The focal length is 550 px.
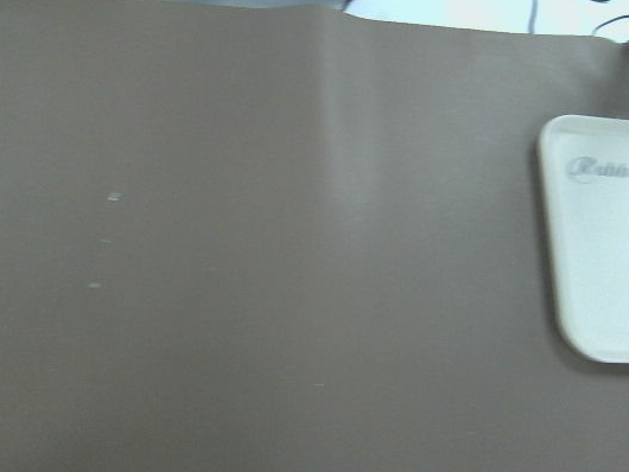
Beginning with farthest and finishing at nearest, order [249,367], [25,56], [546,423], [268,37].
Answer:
[268,37]
[25,56]
[546,423]
[249,367]

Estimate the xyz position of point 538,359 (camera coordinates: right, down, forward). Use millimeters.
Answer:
(174, 96, 424)

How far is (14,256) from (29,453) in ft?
0.425

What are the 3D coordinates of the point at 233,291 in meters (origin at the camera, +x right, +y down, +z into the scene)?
(-0.059, 0.040, 0.399)

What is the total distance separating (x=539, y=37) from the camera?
559mm

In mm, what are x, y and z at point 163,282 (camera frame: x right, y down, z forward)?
(-107, 33, 392)

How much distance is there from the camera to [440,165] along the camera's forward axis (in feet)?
1.556

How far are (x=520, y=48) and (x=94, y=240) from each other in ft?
1.420

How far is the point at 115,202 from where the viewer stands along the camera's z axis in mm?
408

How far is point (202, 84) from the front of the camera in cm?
46.0

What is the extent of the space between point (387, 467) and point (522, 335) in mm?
150

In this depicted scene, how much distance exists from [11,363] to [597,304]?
0.439m

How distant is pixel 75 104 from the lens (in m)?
0.431

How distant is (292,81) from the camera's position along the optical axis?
47.9cm

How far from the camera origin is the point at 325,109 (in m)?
0.475

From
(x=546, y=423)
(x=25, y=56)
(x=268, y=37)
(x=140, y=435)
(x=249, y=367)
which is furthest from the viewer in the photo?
(x=268, y=37)

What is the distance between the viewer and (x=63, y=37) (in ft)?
1.485

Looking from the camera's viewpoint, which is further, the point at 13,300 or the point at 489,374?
the point at 489,374

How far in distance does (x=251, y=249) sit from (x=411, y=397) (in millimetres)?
159

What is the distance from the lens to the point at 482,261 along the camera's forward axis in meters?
0.447

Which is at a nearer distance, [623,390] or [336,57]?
[623,390]

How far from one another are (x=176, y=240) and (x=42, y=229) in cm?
9.1

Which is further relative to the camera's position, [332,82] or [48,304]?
[332,82]
